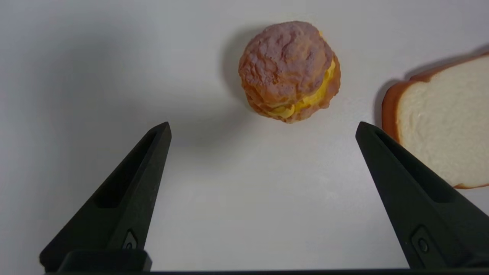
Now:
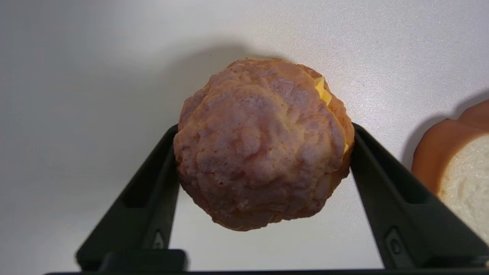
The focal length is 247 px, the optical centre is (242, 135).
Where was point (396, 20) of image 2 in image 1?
[362, 19]
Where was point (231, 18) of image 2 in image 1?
[268, 12]
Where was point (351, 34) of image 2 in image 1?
[336, 25]
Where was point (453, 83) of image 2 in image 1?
[401, 59]
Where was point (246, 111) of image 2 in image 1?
[278, 28]
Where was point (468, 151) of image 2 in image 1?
[410, 91]
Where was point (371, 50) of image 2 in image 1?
[348, 35]
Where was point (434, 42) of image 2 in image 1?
[386, 34]
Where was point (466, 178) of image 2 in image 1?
[413, 112]
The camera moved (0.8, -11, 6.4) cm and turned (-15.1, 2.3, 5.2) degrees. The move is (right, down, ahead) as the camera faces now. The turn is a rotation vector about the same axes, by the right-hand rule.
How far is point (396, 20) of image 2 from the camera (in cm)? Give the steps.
Same point in image 1: (362, 19)
Lens distortion: small
Corrected for the turn = (362, 19) rotated by (15.1, -2.3, -5.2) degrees = (355, -83)
Disparity in y = -83 - 20 = -103 px
Pixels from centre = -83 - 135 = -218 px
Depth = (focal length · move down - pixels from centre · move ahead) / disparity = (247 · (-11) - (-218) · 6.4) / (-103) = (-2717 - (-1395.2)) / (-103) = -1321.8 / (-103) = 12.8 cm
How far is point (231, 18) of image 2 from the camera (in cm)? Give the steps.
Same point in image 1: (268, 12)
Lens distortion: small
Corrected for the turn = (268, 12) rotated by (15.1, -2.3, -5.2) degrees = (245, -85)
Disparity in y = -85 - 18 = -103 px
Pixels from centre = -85 - 135 = -220 px
Depth = (focal length · move down - pixels from centre · move ahead) / disparity = (247 · (-11) - (-220) · 6.4) / (-103) = (-2717 - (-1408)) / (-103) = -1309 / (-103) = 12.7 cm
